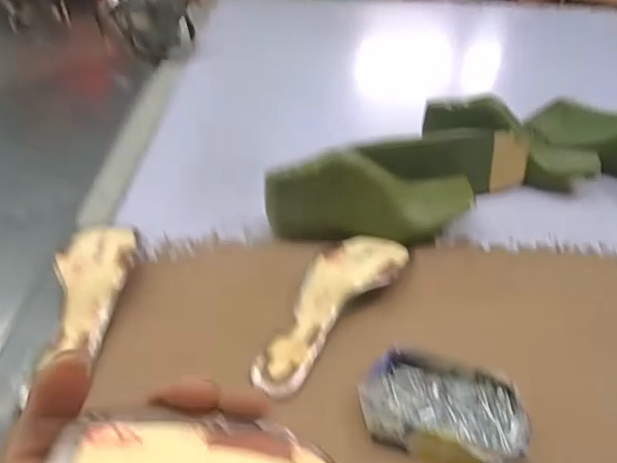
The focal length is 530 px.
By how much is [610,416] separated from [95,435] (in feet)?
1.360

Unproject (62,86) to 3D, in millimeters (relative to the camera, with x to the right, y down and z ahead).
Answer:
(-633, -375, 1429)

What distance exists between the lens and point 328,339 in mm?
483

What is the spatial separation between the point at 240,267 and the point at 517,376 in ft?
0.969

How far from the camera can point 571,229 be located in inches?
24.00

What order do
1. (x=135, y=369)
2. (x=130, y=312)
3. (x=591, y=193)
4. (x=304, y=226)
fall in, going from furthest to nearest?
(x=591, y=193), (x=304, y=226), (x=130, y=312), (x=135, y=369)

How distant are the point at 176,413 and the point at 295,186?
0.378 metres

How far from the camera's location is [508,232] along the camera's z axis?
598 mm

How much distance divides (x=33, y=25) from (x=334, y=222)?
0.871 m

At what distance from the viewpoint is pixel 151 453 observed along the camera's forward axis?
18.5cm

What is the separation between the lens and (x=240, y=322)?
20.30 inches

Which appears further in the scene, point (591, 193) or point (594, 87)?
point (594, 87)

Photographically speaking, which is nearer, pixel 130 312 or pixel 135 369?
pixel 135 369

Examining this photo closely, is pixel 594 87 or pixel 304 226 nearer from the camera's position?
pixel 304 226

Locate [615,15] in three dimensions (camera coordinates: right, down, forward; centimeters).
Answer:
(73.9, -51.8, 122.7)

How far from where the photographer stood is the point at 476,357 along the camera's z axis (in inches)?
18.54

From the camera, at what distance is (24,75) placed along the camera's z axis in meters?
1.346

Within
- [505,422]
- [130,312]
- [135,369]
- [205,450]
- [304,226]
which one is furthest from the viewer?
[304,226]

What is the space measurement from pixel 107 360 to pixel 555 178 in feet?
1.792

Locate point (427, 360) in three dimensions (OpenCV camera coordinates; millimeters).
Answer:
(104, 113, 450)

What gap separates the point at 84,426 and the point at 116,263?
349 mm

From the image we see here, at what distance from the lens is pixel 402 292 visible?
1.746 ft

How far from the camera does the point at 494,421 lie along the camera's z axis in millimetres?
406
